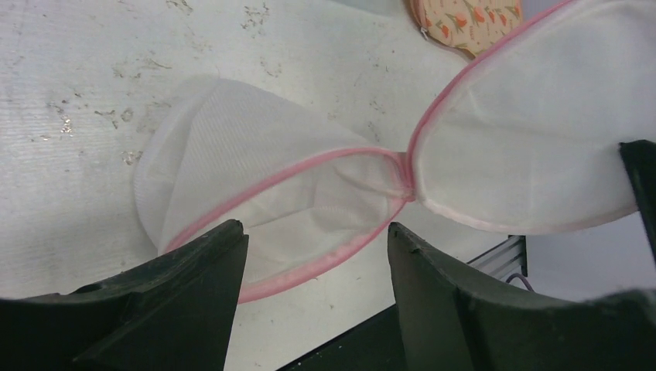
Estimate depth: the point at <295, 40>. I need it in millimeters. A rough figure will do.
348 millimetres

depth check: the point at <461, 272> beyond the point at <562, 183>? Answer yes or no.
no

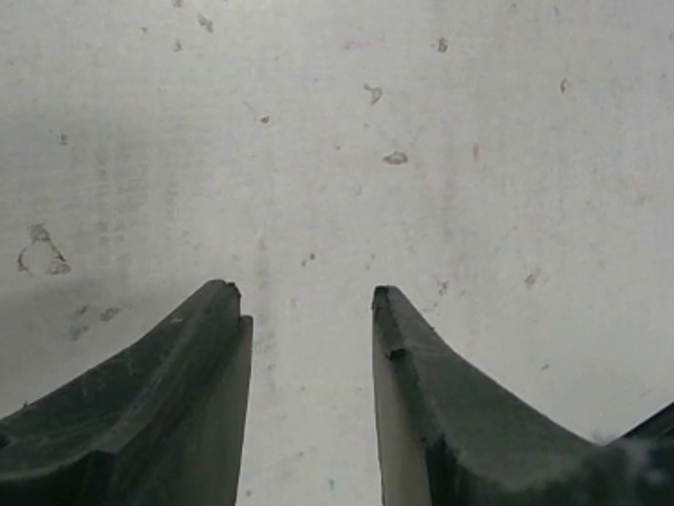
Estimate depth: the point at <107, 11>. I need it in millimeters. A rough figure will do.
189 millimetres

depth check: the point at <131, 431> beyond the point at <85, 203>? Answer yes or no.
no

